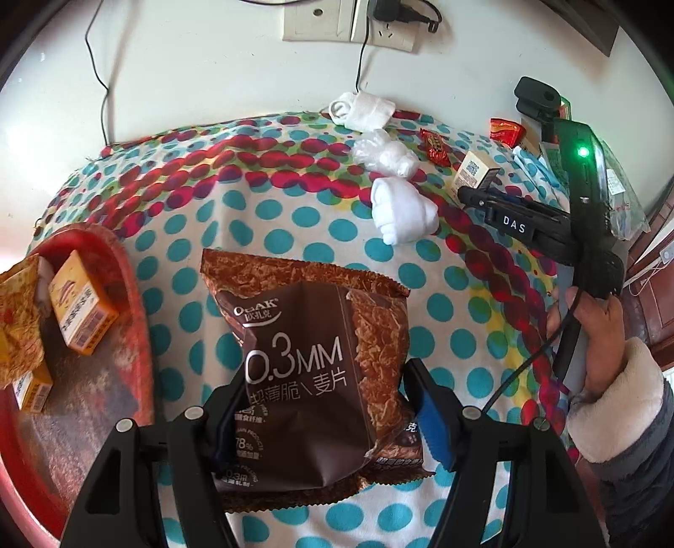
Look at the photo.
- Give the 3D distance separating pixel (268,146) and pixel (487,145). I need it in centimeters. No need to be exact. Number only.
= 35
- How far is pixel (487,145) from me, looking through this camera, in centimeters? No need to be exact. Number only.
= 33
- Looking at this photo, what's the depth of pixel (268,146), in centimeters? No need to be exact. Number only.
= 26
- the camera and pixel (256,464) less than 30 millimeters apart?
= Nope.
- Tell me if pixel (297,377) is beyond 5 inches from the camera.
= Nope.
